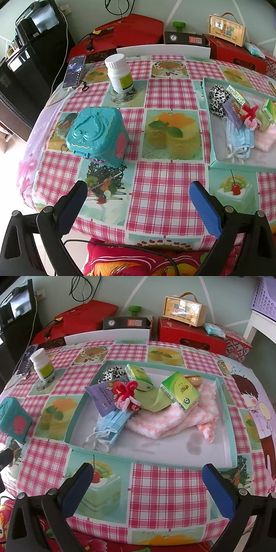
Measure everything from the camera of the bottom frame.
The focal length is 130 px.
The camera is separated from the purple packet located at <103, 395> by 8.7 inches.
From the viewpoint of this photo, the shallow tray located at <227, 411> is 8.8 inches away.
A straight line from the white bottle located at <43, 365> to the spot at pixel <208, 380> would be 18.2 inches long.
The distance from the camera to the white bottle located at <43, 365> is 11.4 inches.
